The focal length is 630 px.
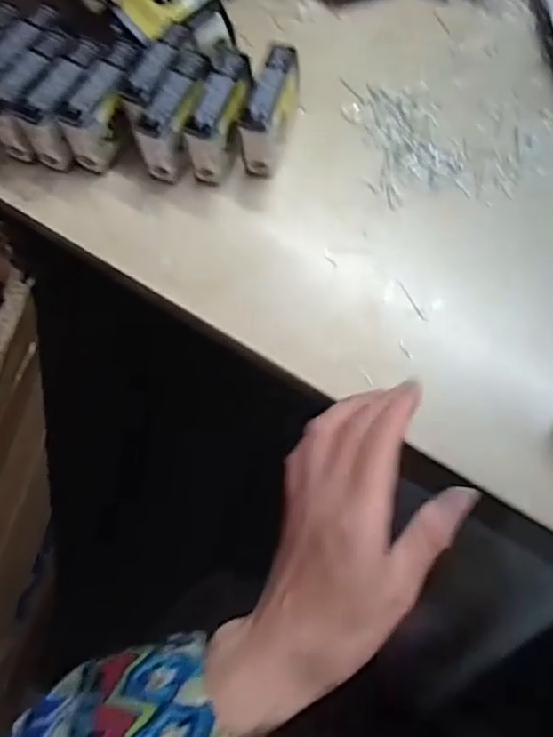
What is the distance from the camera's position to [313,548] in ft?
1.071

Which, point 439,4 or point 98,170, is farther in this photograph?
point 439,4

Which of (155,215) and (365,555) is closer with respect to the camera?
(365,555)

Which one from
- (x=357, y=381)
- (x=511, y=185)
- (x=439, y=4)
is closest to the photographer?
(x=357, y=381)

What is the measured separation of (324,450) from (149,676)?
128 mm

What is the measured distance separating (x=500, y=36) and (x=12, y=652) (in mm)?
709

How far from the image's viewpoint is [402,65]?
459 mm

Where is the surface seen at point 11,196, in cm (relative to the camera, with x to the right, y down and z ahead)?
(-17.5, -11.7, 42.6)

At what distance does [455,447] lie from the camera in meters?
0.389

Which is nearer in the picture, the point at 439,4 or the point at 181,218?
the point at 181,218

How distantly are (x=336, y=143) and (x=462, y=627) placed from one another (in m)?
0.333

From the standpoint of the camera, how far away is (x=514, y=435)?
389 mm

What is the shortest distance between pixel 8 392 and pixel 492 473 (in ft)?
1.099

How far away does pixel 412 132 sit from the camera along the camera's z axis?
1.456ft

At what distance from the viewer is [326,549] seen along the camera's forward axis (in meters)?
0.318

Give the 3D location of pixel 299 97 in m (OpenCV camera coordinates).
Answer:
(0.017, -0.204, 0.449)

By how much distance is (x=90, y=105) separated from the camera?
0.383m

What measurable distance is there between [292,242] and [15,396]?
0.236 metres

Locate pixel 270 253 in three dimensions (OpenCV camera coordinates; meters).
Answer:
(-0.003, -0.079, 0.421)

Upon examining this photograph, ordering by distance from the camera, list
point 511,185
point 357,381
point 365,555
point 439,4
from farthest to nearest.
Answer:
point 439,4 > point 511,185 > point 357,381 > point 365,555

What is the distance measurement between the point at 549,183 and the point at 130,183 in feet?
0.988

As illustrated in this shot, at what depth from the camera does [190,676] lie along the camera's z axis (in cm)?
32.4

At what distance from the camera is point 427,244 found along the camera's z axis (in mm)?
419
